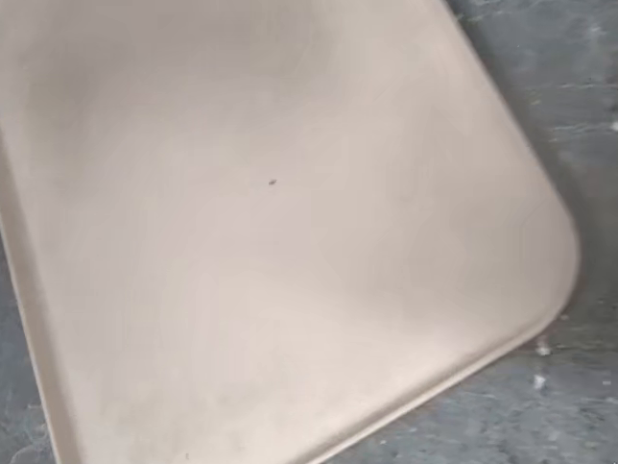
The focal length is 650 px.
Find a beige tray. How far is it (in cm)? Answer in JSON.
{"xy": [290, 231], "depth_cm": 32.1}
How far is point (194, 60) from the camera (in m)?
0.36
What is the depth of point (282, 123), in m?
0.34
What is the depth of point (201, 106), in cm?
35.7
